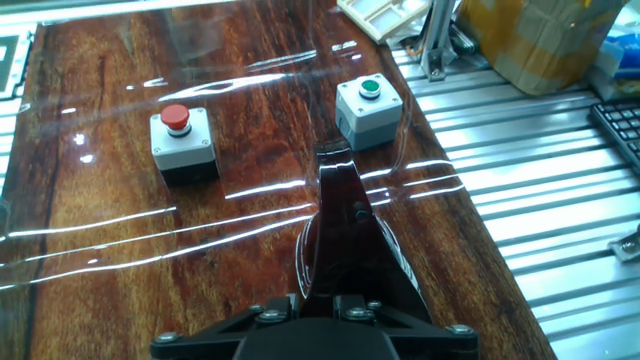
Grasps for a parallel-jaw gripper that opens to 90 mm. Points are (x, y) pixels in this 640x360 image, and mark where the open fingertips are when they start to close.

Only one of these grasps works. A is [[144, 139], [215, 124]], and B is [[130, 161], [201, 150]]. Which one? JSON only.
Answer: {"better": "A", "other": "slips"}

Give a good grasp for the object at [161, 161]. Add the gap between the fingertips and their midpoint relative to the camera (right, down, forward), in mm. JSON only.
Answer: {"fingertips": [[143, 137], [215, 124]], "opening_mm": 90, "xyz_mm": [-183, -57, 581]}

